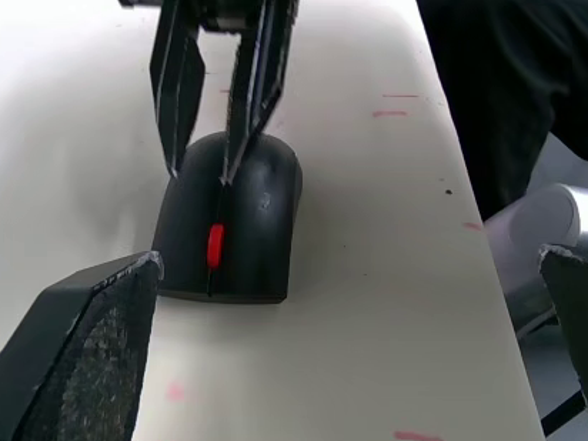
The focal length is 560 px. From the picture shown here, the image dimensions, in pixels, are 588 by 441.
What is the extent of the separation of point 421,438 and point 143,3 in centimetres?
19.6

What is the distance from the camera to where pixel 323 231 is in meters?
0.266

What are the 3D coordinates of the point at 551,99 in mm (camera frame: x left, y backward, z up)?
(-375, -809, 176)

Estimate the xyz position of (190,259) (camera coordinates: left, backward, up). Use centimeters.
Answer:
(4.1, -22.2, -1.5)

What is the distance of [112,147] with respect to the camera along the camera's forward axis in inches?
12.32

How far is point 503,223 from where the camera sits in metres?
0.551

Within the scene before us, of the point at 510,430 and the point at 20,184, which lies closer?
the point at 510,430

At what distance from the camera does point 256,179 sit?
0.803 feet

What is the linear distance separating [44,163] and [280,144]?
13.4 centimetres

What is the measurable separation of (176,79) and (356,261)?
11.0 cm

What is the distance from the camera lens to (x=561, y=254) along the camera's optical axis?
9.8 centimetres

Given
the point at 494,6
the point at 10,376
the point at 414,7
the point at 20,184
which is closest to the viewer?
the point at 10,376

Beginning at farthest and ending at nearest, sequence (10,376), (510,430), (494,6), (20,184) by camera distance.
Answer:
(494,6) > (20,184) > (510,430) > (10,376)

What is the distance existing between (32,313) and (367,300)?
0.179m

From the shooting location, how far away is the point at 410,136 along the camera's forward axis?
0.322 meters

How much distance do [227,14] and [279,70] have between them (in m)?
0.038

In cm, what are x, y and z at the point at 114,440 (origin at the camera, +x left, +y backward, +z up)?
(2.5, -7.9, -3.1)

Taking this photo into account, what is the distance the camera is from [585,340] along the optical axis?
0.291 feet

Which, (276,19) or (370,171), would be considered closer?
(276,19)

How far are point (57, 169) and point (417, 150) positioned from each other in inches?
7.71

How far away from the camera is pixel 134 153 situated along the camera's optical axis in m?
0.310

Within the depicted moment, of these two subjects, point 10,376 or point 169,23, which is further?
point 169,23

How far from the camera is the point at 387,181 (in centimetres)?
29.2
